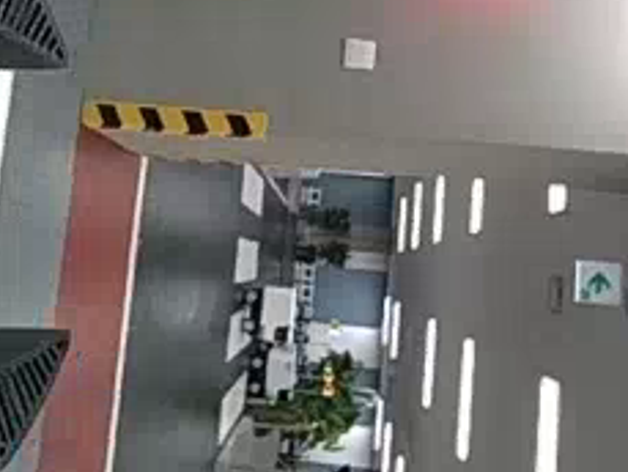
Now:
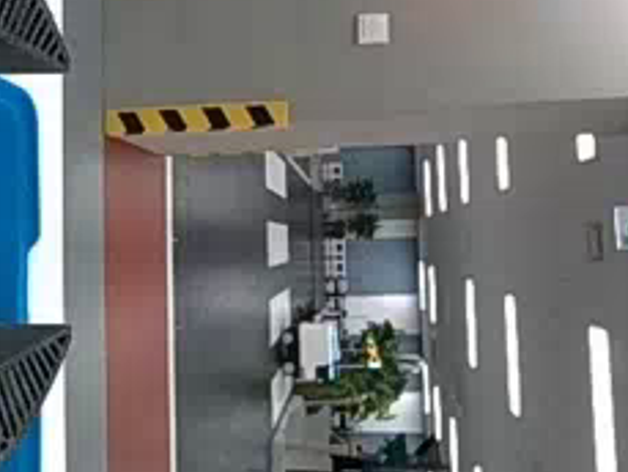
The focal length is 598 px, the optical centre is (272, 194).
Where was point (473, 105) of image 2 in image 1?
[453, 141]
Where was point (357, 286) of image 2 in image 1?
[322, 313]
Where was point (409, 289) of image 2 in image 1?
[374, 322]
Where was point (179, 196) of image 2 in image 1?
[150, 198]
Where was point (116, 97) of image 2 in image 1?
[96, 90]
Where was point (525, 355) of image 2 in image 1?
[477, 400]
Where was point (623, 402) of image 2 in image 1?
[567, 456]
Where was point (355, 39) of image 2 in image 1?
[341, 62]
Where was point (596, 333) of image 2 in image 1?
[548, 385]
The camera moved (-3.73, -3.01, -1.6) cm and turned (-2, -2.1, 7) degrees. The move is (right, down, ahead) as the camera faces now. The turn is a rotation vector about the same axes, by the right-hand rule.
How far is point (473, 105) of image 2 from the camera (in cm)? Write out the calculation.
Match in image 1: (453, 141)
Lens distortion: small
Corrected for the turn = (453, 141) rotated by (2, 2.1, -7) degrees = (469, 96)
Parallax in y = 96 - 105 = -9 px, too small to triangulate
Estimated depth: about 235.3 cm
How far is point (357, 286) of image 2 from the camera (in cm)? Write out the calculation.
Match in image 1: (322, 313)
Lens distortion: small
Corrected for the turn = (322, 313) rotated by (2, 2.1, -7) degrees = (357, 284)
Parallax in y = 284 - 286 = -2 px, too small to triangulate
Estimated depth: about 1139.0 cm
